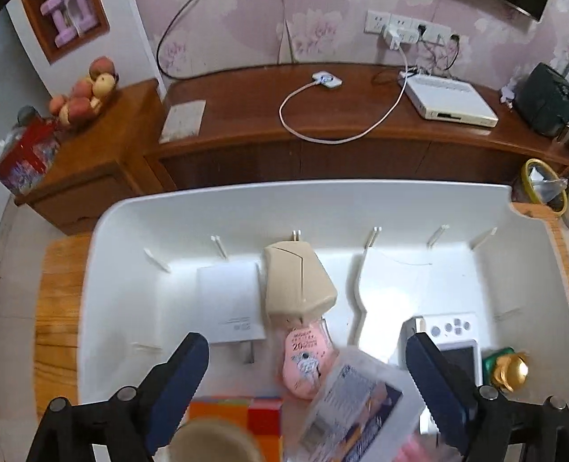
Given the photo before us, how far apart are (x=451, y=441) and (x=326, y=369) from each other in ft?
0.376

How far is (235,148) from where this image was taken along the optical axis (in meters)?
0.737

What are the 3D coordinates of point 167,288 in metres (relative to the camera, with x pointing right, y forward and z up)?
(-0.098, 0.210, -0.046)

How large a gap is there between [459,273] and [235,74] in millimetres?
952

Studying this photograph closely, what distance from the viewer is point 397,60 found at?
0.841 meters

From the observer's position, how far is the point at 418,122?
0.708m

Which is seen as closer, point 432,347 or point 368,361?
point 432,347

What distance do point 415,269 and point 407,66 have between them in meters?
0.994

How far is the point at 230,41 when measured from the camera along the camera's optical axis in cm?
77.6

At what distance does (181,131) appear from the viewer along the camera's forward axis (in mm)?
729

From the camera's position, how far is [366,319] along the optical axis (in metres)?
0.176

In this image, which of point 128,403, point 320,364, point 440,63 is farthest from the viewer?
point 440,63

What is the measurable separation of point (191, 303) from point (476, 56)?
4.175 feet

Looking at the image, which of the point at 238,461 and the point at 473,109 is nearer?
the point at 238,461

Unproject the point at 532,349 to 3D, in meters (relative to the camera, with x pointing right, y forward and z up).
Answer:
(0.190, 0.131, -0.086)

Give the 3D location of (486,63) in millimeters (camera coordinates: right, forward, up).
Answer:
(815, 758, 749)

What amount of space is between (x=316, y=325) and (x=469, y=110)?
0.907 metres

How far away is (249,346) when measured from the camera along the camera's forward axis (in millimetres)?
185

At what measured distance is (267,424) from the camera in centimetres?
11.7

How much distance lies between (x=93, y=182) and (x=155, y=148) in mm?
204

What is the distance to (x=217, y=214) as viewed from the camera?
168 millimetres

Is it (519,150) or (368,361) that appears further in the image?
(519,150)

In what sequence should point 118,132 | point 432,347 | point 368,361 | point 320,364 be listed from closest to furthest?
point 432,347 → point 368,361 → point 320,364 → point 118,132
